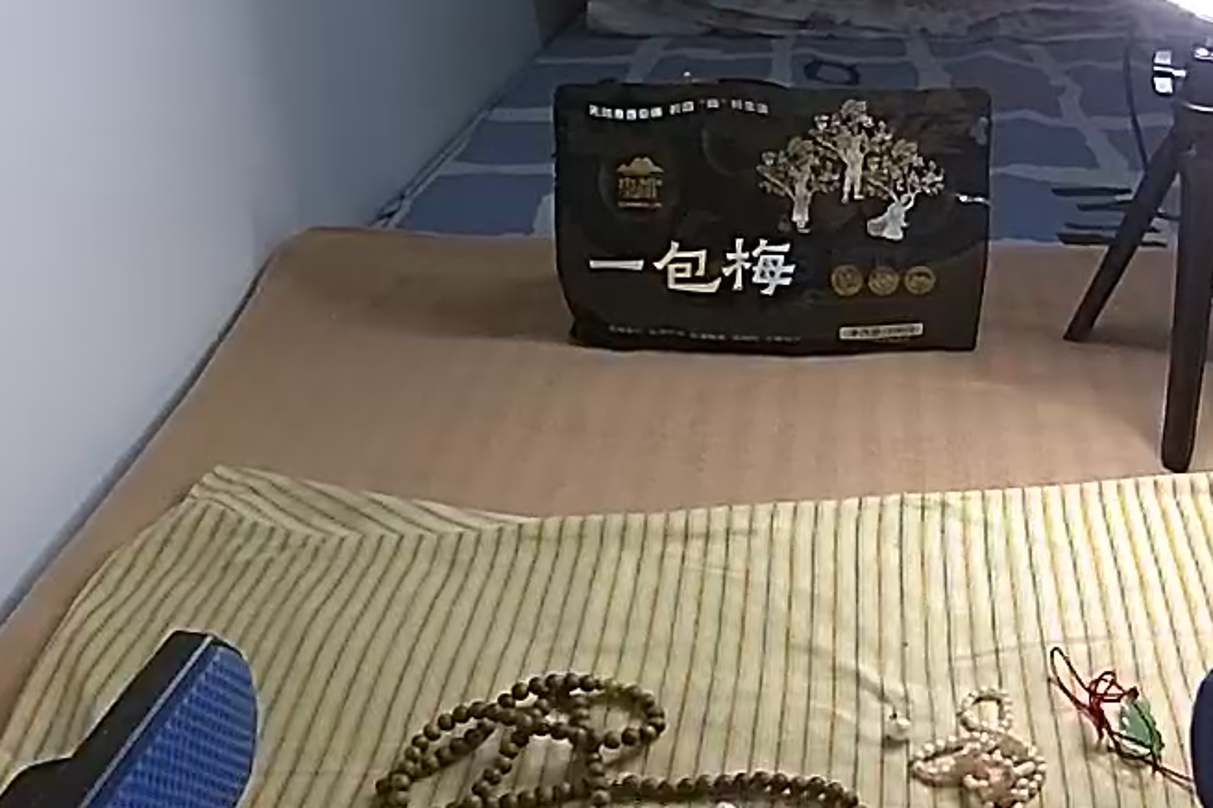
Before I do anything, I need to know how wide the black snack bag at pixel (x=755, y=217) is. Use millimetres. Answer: 147
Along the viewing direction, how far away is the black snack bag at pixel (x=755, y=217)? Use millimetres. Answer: 614
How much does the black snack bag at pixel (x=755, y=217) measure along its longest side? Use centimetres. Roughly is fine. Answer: 23
